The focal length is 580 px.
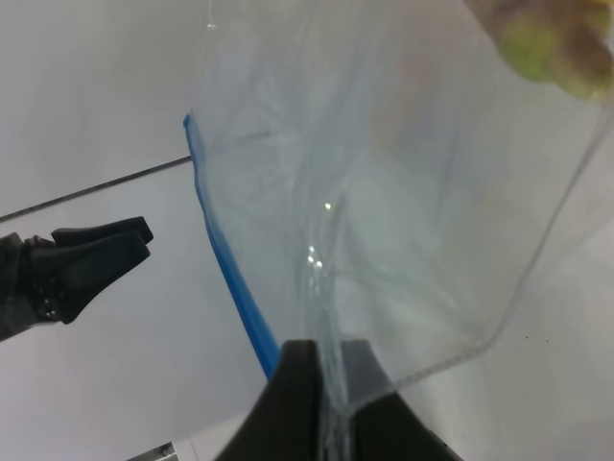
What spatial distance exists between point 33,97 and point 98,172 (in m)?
0.070

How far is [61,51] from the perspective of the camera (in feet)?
1.430

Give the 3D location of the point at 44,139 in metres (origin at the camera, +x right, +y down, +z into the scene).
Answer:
(-0.199, -0.069, 0.443)

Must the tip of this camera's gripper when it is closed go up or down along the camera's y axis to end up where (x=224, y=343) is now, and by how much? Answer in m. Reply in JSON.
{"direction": "down", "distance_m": 0.065}

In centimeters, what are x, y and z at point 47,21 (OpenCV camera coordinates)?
(-19.2, -15.4, 43.3)

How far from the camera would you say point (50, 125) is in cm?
44.3

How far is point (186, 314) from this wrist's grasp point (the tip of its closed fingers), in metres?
0.382

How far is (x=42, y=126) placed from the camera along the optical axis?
0.441 meters

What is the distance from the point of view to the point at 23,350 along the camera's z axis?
1.502ft

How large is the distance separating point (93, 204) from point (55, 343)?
113 mm

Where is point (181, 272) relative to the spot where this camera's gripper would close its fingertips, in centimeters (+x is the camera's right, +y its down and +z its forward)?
(-10.7, 0.4, 35.8)

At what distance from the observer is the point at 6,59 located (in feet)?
1.416

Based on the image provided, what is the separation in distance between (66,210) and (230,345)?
0.170m

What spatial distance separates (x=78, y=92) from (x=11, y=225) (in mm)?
113

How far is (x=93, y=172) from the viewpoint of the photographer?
45.7 cm

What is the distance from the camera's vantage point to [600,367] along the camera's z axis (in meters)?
0.299

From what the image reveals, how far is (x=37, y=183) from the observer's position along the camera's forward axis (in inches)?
17.59

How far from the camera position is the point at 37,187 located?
447 millimetres

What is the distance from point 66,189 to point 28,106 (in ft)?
0.218

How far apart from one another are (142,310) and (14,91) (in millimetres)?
191

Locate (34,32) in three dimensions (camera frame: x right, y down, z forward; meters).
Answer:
(-0.201, -0.145, 0.431)
